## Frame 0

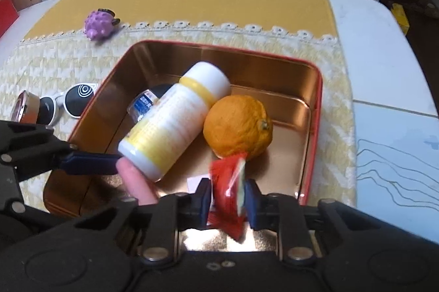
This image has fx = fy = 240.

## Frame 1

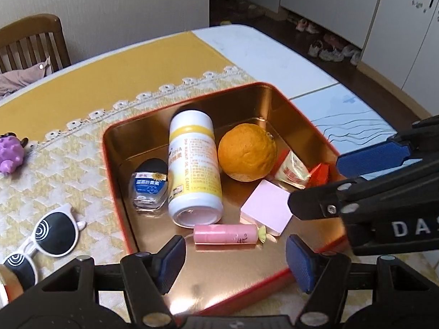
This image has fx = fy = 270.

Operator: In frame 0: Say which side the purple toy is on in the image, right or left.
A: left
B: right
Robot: A
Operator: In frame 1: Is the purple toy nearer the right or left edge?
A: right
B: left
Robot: B
